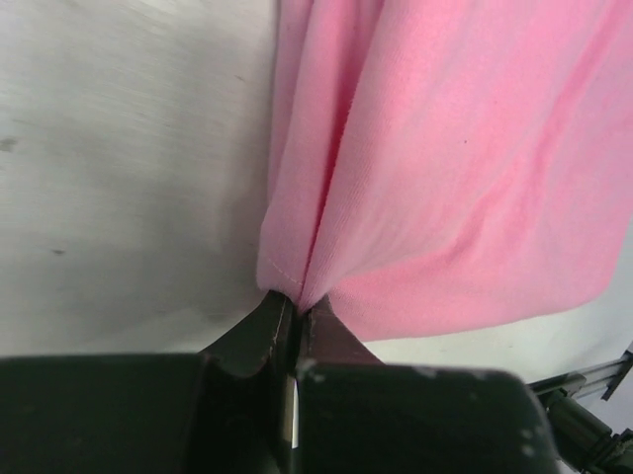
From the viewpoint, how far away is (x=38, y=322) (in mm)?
112

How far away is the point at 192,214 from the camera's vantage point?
0.400ft

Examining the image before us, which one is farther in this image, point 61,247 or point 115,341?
point 115,341

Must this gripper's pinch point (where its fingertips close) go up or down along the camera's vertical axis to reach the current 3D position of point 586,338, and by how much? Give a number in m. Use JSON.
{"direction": "down", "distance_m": 0.094}

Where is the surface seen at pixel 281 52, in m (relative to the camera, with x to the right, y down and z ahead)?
(-0.010, -0.054, 0.111)

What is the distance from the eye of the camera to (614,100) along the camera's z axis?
216 mm

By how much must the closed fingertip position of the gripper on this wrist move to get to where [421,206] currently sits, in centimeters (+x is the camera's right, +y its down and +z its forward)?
(4.8, -3.1, 0.7)

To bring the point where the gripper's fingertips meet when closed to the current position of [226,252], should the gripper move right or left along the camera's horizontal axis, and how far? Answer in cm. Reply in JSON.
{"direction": "left", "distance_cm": 2.6}

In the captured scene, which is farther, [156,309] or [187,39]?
[156,309]

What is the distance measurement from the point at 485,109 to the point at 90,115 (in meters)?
0.14

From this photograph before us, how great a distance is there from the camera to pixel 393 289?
6.75 inches

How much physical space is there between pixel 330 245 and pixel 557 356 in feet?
1.32

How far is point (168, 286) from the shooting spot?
0.13m

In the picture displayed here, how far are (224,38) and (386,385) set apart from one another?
0.336ft

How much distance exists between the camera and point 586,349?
459 millimetres

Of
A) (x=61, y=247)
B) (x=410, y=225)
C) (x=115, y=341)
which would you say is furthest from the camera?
(x=410, y=225)

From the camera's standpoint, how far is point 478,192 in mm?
175

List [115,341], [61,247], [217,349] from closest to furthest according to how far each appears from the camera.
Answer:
[217,349] → [61,247] → [115,341]

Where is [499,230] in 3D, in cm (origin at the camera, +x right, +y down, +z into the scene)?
(9.8, -0.6, 20.3)

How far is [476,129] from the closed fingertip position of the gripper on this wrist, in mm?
96

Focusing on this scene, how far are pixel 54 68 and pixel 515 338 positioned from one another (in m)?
0.34

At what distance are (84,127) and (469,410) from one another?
0.10m

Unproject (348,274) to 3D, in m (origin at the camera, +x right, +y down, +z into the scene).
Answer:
(0.013, 0.012, 0.148)

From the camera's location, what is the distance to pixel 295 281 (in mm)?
121

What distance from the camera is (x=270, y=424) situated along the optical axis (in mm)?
62

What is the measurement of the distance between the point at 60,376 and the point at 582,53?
233mm
